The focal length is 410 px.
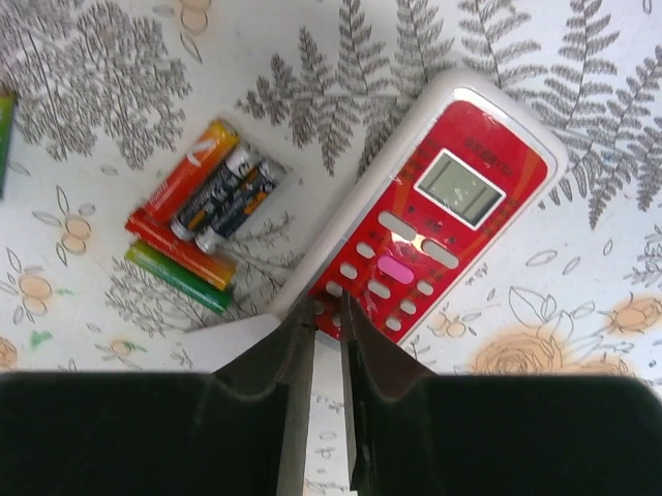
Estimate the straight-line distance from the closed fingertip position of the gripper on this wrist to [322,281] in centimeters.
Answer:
0.9

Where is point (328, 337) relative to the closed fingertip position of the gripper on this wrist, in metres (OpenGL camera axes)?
(0.000, -0.015, -0.015)

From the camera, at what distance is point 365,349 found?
0.306ft

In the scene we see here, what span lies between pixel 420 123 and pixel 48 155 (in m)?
0.13

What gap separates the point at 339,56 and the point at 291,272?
0.267ft

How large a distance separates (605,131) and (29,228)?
0.22m

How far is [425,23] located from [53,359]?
20.6cm

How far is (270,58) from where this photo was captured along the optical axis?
0.13 meters

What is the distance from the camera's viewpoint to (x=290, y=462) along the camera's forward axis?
0.07 meters

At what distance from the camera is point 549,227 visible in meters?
0.16

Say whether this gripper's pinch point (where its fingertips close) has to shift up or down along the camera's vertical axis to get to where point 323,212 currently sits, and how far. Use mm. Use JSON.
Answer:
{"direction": "up", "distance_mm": 34}

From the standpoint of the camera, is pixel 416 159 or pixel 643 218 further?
pixel 643 218

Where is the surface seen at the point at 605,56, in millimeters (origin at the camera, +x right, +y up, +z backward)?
(90, 64, -131)

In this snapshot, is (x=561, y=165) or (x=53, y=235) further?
(x=53, y=235)

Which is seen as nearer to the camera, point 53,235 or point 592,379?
point 592,379

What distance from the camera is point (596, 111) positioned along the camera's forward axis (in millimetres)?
139

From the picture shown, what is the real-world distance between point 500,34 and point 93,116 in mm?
138

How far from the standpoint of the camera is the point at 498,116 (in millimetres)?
123

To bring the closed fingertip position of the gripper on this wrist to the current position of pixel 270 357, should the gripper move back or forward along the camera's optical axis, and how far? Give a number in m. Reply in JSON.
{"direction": "back", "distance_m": 0.060}

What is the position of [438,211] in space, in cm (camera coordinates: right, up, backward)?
(3.6, 1.4, -13.6)

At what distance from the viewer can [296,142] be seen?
0.468ft

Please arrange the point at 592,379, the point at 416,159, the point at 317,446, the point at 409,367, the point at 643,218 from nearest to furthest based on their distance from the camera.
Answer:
the point at 592,379
the point at 409,367
the point at 416,159
the point at 643,218
the point at 317,446

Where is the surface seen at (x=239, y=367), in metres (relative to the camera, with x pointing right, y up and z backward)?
(-0.019, -0.023, -0.083)

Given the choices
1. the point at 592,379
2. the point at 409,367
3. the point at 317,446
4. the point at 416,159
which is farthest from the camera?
the point at 317,446

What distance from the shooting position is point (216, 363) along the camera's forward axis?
184mm

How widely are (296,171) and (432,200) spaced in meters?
0.05

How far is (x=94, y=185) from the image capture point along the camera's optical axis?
14.9cm
